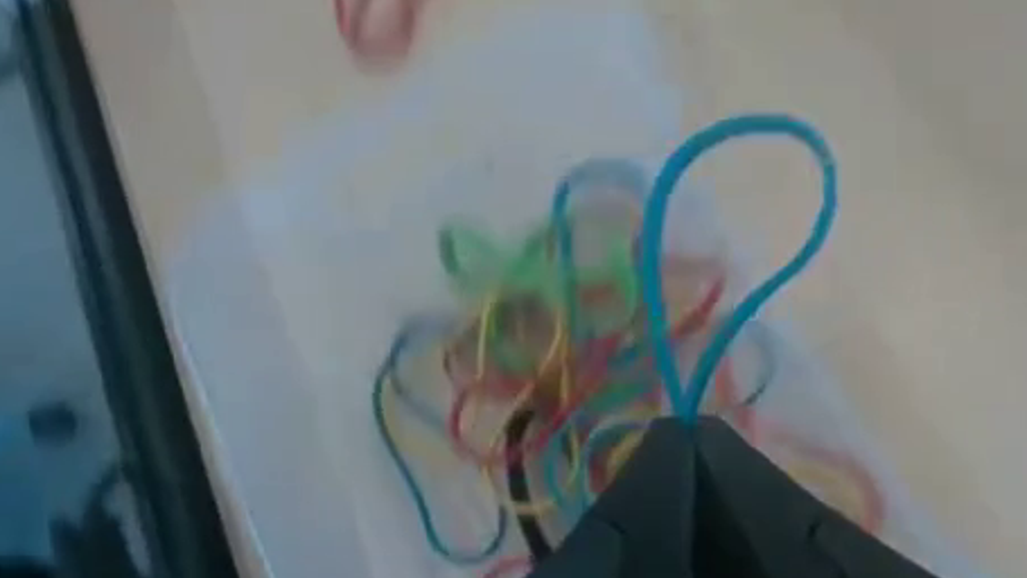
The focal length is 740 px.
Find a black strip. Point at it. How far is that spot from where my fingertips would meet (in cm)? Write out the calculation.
Where the fingertips would meet: at (676, 471), depth ≈ 10.9 cm
Black strip: at (152, 427), depth ≈ 26.9 cm
Ahead = object depth - fingertip depth = 26.9 - 10.9 = 16.0 cm
Right of the fingertips ≈ -17.8 cm
Down from the fingertips ≈ 1.2 cm
Total distance = sqrt(ahead^2 + right^2 + down^2) = sqrt(16.0^2 + (-17.8)^2 + 1.2^2) = 24.0 cm
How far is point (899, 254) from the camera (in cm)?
23.5
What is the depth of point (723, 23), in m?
0.263
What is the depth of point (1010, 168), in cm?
23.4
